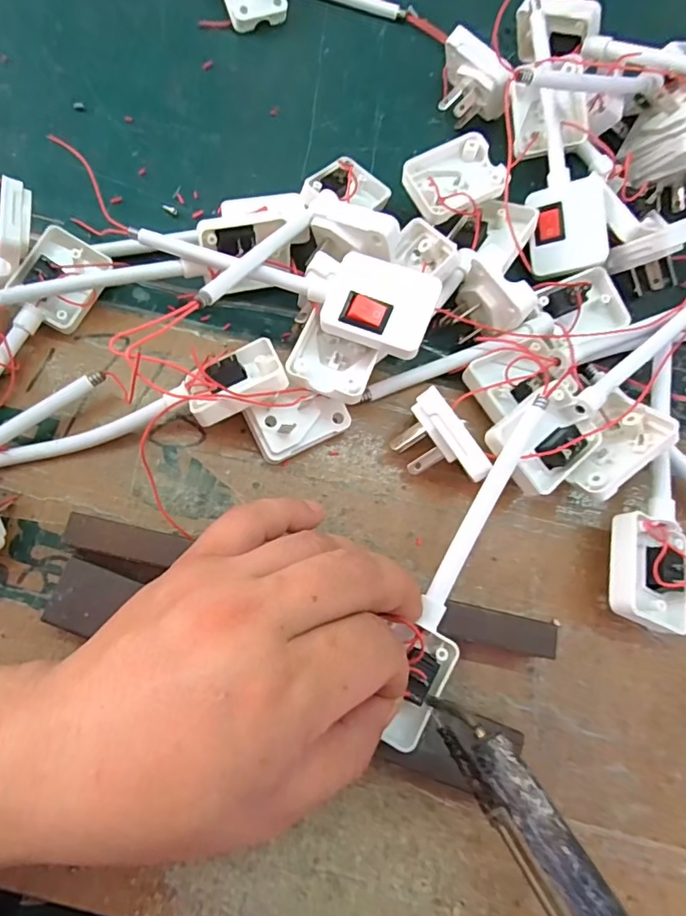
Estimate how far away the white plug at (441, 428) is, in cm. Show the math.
Opposite edges: (416, 397), (483, 479)
Real size: about 5.0 cm
Apparent size = sqrt((483 - 416)^2 + (479 - 397)^2) = 106 px
Focal length: about 510 px
Distance = focal length * real size / apparent size = 510 * 5.0 / 106 = 24.1 cm
